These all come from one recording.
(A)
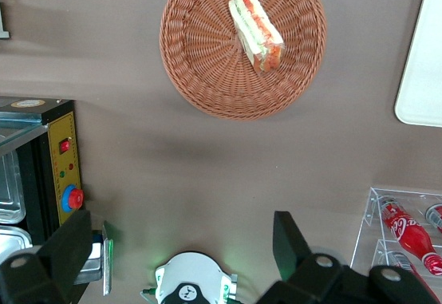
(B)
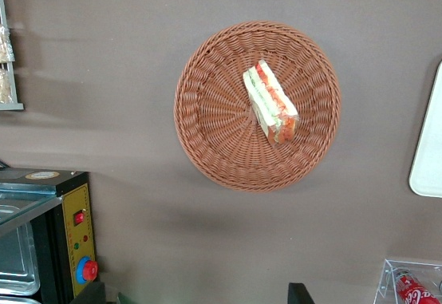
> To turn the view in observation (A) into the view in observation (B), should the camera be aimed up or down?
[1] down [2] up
[2]
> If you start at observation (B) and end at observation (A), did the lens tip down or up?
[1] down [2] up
[1]
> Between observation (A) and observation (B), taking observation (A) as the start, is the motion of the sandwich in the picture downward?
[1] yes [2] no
[1]
